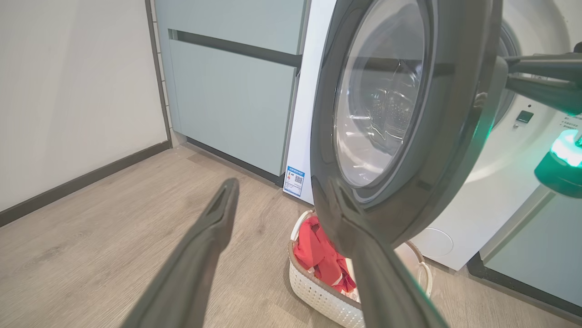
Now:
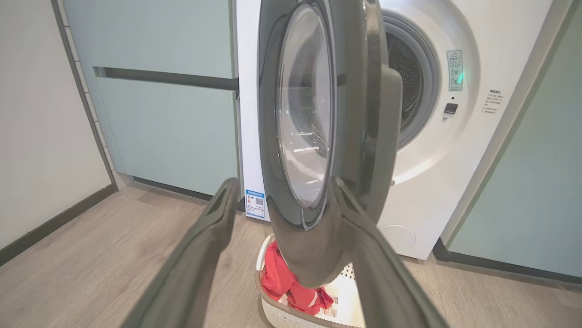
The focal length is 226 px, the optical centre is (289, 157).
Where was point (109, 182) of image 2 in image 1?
[165, 138]
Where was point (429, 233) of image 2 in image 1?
[468, 245]
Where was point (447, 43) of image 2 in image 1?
[536, 47]
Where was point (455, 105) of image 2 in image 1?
[531, 114]
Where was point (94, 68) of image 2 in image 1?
[169, 30]
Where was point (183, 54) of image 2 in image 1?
[253, 26]
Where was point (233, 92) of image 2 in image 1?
[294, 68]
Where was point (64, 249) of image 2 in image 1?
[123, 189]
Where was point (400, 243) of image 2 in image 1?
[435, 248]
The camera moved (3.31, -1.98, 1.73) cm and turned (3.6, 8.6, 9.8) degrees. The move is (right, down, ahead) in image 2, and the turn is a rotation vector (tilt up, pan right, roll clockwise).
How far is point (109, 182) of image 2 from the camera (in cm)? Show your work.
Match in image 1: (165, 138)
Lens distortion: small
With the camera's turn undone = (165, 138) rotated by (-3.6, -8.6, -9.8) degrees = (116, 178)
Parallax in x = 116 − 109 = 7 px, too small to triangulate
Depth by eye ≈ 93.0 cm
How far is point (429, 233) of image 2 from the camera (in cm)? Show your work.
Match in image 1: (468, 245)
Lens distortion: too large to triangulate
Depth by eye ≈ 62.7 cm
